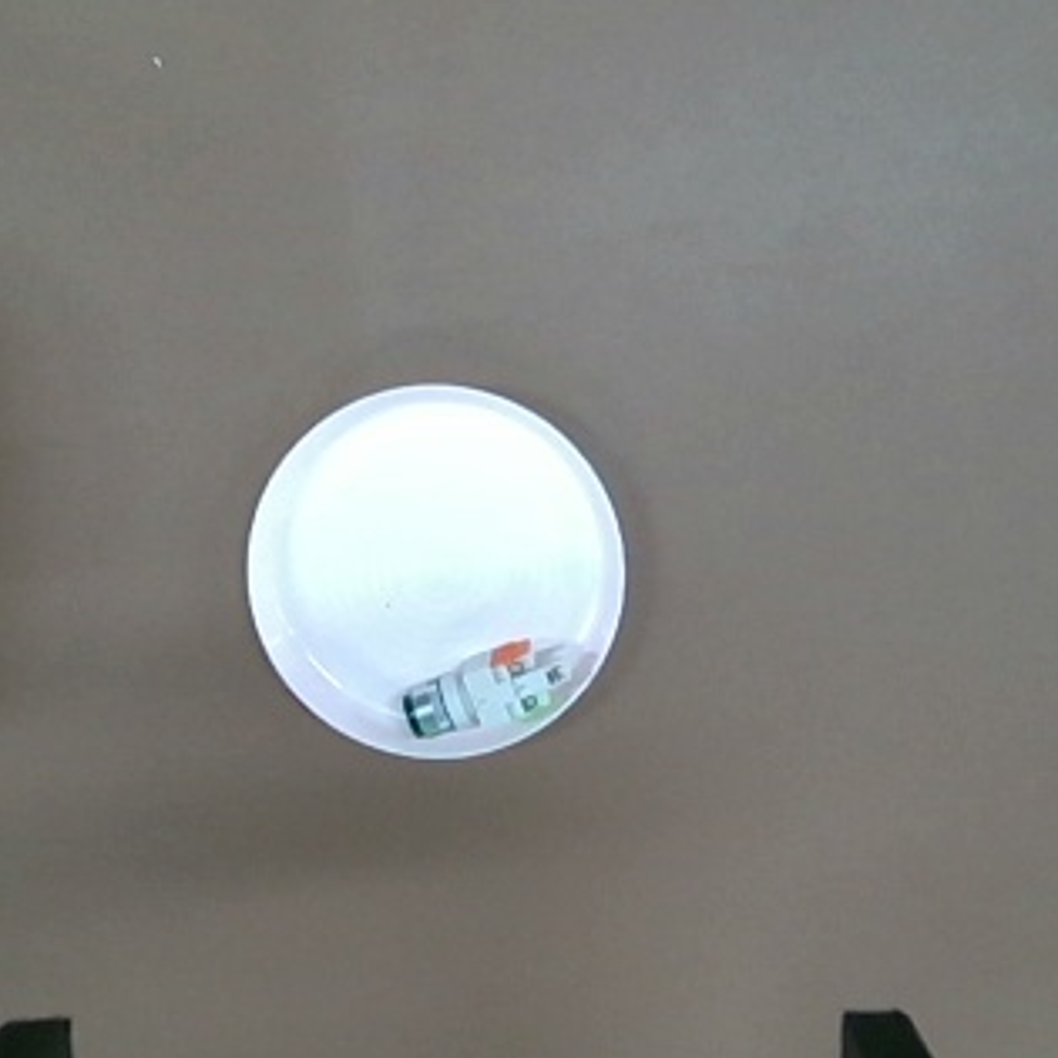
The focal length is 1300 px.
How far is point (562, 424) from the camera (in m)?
0.640
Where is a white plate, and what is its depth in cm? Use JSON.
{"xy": [438, 525], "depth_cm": 64.7}
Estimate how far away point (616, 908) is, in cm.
67.6
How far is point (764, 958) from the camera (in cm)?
67.7
